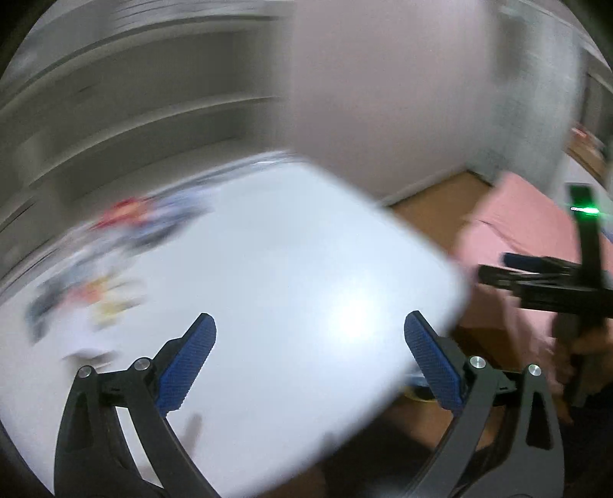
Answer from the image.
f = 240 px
Q: What's the z-distance of the point at (x=328, y=162) from the camera?
A: Around 855 millimeters.
Q: How far is the point at (x=184, y=223) from the white table at (x=291, y=246)?
A: Around 153 millimeters.
Q: Are the camera and the point at (x=423, y=434) less than 400 millimeters apart? Write 1 for yes and 0 for no.
A: 0
Q: Which one is deeper in the image, the point at (x=395, y=146) or the white table at (x=291, y=246)?
A: The point at (x=395, y=146).
Q: What depth would a depth sensor at the camera report for the point at (x=251, y=257)?
A: Around 260 millimeters.
